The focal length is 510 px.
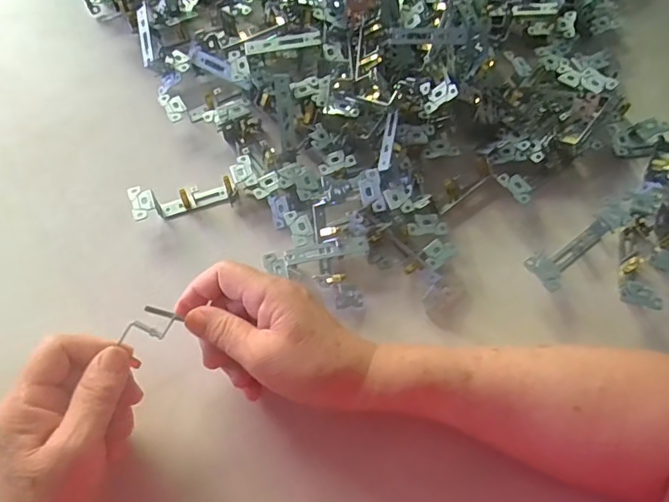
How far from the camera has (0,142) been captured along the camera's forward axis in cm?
47.7

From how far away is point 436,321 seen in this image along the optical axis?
41.0 centimetres

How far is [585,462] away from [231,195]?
1.093 ft

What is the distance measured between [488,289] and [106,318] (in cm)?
31.0

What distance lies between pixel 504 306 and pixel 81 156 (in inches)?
15.68

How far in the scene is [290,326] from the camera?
32.5 cm

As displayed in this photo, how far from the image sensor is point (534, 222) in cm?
45.5

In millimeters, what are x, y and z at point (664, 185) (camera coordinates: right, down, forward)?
(295, -58, 457)

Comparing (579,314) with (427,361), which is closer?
(427,361)

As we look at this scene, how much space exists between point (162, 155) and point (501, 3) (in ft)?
1.200

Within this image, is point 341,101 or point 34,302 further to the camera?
point 341,101

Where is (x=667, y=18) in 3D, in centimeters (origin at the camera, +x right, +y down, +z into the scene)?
(39.6, -27.6, 60.7)

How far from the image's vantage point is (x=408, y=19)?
0.476 m

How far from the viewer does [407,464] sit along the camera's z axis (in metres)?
0.366

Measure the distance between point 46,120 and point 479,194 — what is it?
0.413 meters

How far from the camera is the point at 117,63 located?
0.515m

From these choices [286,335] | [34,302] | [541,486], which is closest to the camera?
[286,335]

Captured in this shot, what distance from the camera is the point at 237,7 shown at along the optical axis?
0.523 meters

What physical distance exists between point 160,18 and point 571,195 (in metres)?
0.439

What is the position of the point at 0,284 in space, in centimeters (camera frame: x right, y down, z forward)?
(-27.1, 2.7, 41.6)

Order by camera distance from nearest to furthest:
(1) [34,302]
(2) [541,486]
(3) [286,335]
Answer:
(3) [286,335], (2) [541,486], (1) [34,302]

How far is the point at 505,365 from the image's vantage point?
1.097 feet

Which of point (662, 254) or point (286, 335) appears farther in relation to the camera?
point (662, 254)
